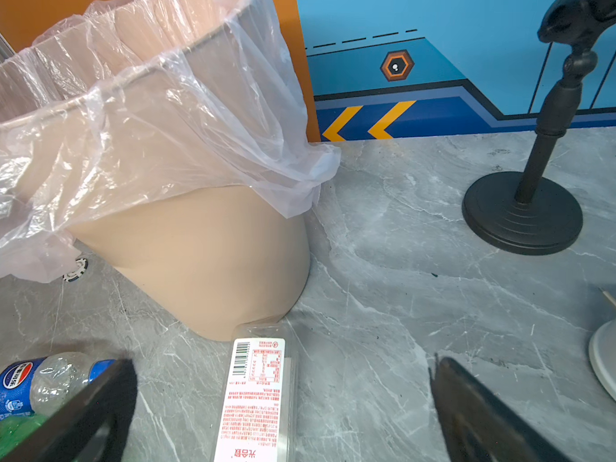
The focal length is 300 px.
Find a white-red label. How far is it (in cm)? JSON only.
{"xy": [247, 445], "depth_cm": 23.9}
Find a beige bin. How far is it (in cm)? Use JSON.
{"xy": [148, 163], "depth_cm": 15.3}
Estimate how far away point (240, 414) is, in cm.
25.4
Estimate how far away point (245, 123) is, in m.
0.180
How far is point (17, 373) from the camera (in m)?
0.321
